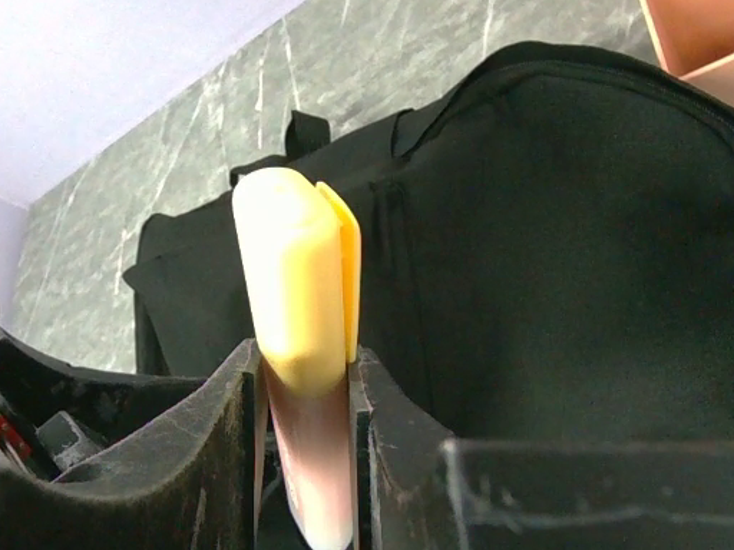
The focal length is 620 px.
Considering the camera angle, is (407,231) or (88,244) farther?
(88,244)

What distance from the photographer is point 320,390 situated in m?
0.121

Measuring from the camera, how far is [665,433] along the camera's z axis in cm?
24.4

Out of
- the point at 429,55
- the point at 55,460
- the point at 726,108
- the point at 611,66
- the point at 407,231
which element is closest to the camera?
the point at 55,460

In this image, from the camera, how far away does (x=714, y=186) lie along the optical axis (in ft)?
0.774

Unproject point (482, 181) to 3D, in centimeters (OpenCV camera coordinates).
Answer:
(5.8, -4.8, 32.0)

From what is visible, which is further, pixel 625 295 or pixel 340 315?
pixel 625 295

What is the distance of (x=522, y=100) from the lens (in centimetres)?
30.7

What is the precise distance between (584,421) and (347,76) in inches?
14.25

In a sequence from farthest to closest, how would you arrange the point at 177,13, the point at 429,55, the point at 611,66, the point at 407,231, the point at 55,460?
the point at 177,13 > the point at 429,55 > the point at 407,231 > the point at 611,66 > the point at 55,460

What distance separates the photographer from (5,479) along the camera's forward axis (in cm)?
3.9

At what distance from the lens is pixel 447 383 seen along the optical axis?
311 mm

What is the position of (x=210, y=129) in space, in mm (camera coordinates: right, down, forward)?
(-163, -151, 639)

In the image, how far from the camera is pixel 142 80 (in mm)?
692

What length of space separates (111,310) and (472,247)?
481 millimetres

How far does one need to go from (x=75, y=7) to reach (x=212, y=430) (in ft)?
2.100

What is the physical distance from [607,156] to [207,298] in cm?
23.3

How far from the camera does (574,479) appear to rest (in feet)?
0.110

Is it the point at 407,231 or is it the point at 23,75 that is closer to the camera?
the point at 407,231

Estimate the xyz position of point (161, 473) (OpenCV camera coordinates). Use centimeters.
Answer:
(-2.5, 2.4, 7.4)

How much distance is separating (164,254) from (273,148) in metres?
0.187

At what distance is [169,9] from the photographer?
607 mm

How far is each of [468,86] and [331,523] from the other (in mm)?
245
